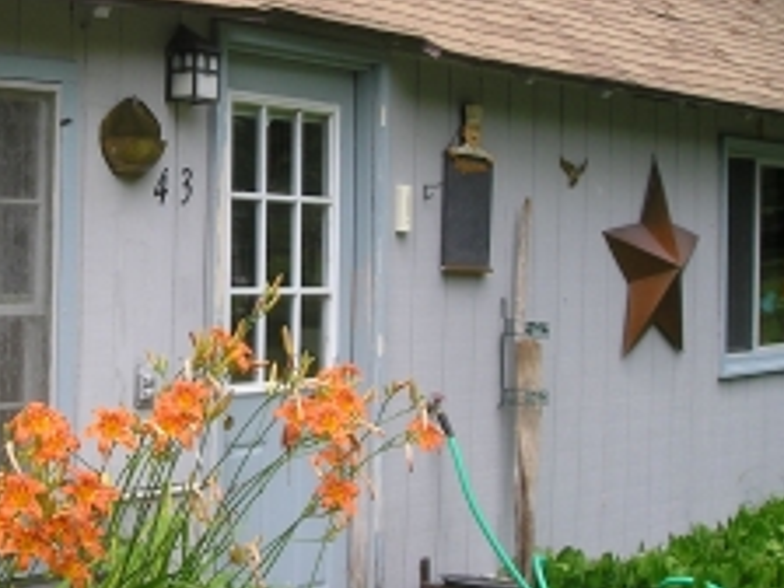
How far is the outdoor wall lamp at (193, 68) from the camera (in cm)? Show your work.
Edges: (181, 24), (181, 101)
Physical span ≈ 27.8 cm
Apparent span = 101 - 24 = 77 px
Focal length ≈ 1660 px
Distance = focal length · physical span / apparent span = 1660 · 27.8 / 77 = 599.3 cm
